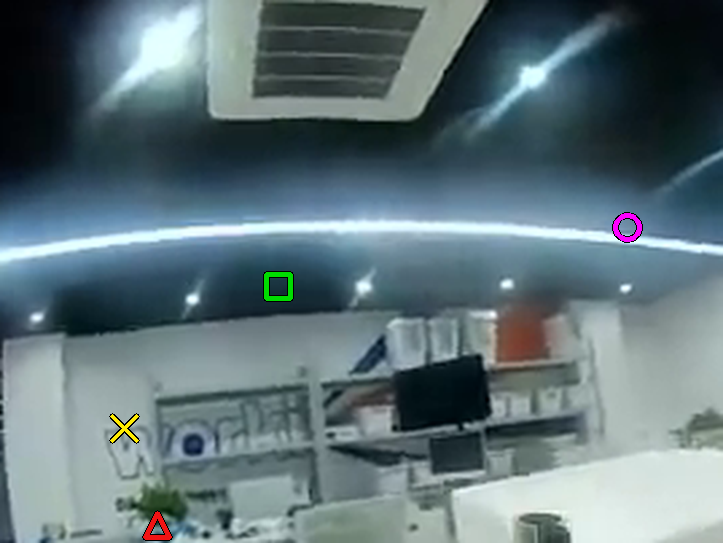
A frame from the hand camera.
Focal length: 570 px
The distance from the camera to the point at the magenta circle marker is 4.43 m.
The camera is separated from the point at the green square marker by 5.21 m.
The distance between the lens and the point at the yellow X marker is 4.82 m.
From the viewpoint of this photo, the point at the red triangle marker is 2.67 m away.
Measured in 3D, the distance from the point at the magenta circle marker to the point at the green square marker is 3.12 m.
